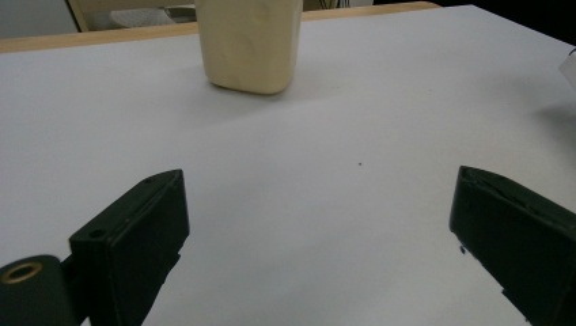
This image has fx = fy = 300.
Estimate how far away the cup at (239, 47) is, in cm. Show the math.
Physical size ≈ 8.4 cm
Opposite edges: (201, 47), (296, 47)
Size in pixels = 296 - 201 = 95 px
Depth = focal length · physical size / size in pixels = 300 · 8.4 / 95 = 26.5 cm
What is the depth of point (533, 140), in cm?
27.1
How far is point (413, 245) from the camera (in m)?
0.184
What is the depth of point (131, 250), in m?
0.064
